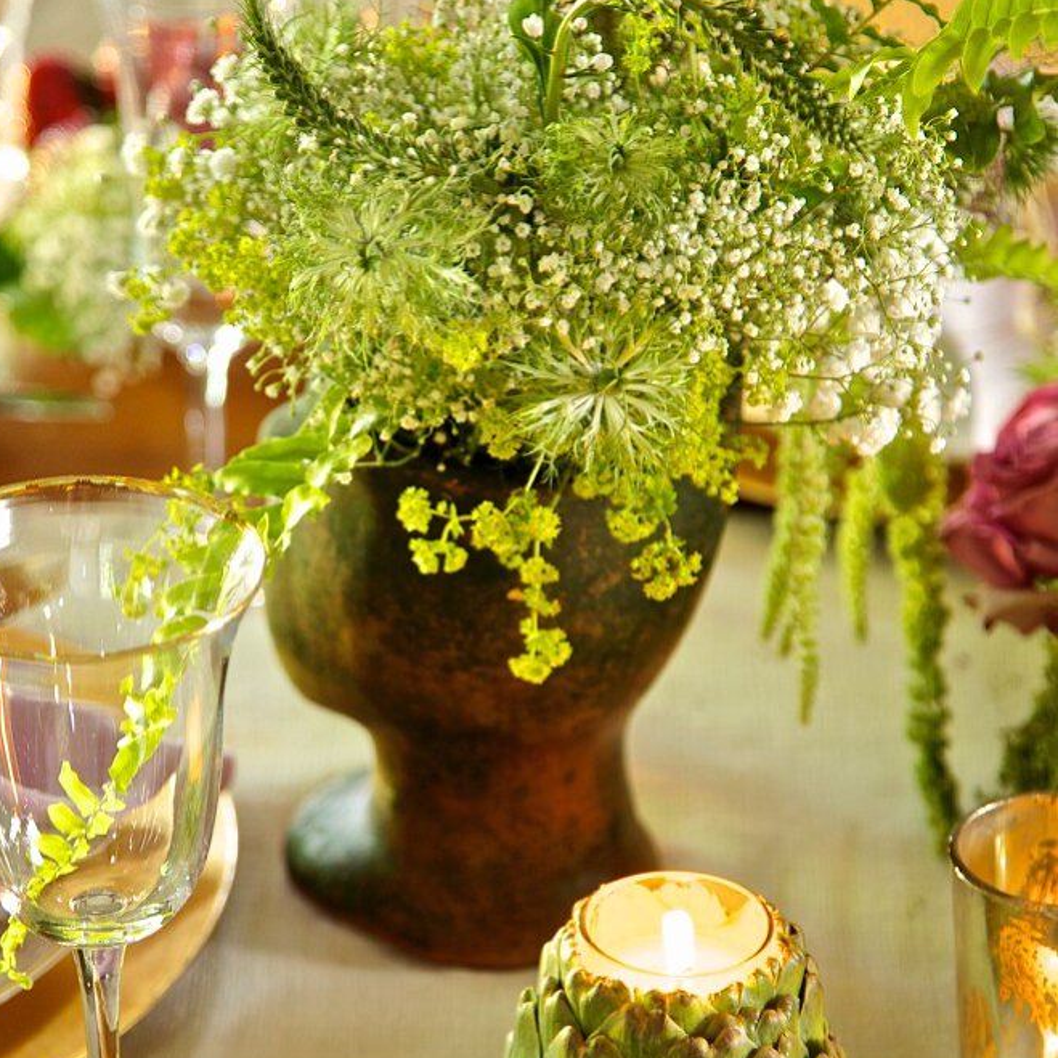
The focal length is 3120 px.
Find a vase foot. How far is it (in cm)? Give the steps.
Pixel: (445, 877)
Endpoints: (286, 856), (654, 862)
Span in the image = sqrt((654 - 286)**2 + (862 - 856)**2) = 368 px
True span ~ 9.0 cm
Distance = focal length * true span / span in the image = 3120 * 9.0 / 368 = 76.3 cm
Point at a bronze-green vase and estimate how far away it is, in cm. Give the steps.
Pixel: (466, 721)
Endpoints: (471, 467), (471, 962)
Span in the image = 962 - 467 = 495 px
True span ~ 11.9 cm
Distance = focal length * true span / span in the image = 3120 * 11.9 / 495 = 75.0 cm
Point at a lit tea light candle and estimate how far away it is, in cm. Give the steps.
Pixel: (676, 931)
Endpoints: (577, 928), (781, 938)
Span in the image = sqrt((781 - 577)**2 + (938 - 928)**2) = 204 px
True span ~ 4.3 cm
Distance = focal length * true span / span in the image = 3120 * 4.3 / 204 = 65.8 cm
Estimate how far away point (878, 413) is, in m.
0.673
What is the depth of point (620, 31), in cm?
66.0
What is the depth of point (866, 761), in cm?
84.3
